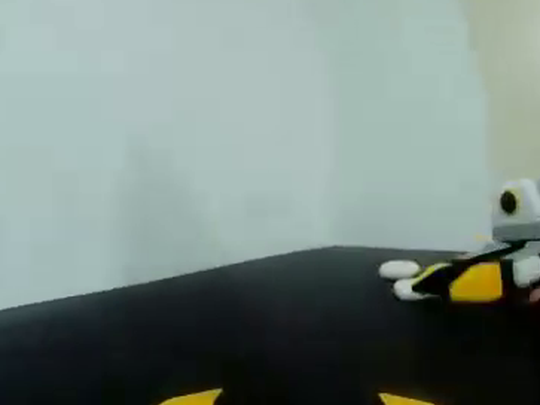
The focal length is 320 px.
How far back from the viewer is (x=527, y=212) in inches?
8.66

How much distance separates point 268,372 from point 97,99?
1.880ft

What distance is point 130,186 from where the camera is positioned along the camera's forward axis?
22.77 inches

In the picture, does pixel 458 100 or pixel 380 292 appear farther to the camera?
pixel 458 100

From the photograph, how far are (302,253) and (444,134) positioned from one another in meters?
0.48

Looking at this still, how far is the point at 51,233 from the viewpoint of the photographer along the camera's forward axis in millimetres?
469

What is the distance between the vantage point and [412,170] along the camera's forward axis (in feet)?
2.48

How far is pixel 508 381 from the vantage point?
0.13 m

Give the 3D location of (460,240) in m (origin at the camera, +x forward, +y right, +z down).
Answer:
(0.660, 0.458, 0.079)

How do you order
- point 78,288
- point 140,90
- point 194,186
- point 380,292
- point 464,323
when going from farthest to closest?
point 194,186 > point 140,90 > point 78,288 > point 380,292 > point 464,323

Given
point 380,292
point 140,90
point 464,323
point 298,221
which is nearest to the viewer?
point 464,323

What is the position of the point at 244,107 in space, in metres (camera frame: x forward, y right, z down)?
(0.759, -0.065, -0.235)

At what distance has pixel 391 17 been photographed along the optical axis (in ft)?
2.48

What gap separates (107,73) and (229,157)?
13.48 inches

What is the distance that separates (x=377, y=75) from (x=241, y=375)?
0.85 m

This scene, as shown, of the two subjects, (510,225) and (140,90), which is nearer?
(510,225)

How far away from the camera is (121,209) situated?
1.855ft

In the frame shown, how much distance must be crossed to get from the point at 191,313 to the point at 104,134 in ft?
1.29

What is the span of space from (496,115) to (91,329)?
853 millimetres

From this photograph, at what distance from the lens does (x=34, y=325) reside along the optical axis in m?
0.32

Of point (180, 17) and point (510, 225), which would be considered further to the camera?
point (180, 17)

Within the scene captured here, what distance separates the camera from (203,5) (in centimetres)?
67.2

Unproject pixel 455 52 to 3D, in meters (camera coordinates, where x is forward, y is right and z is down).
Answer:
(0.633, 0.448, -0.400)
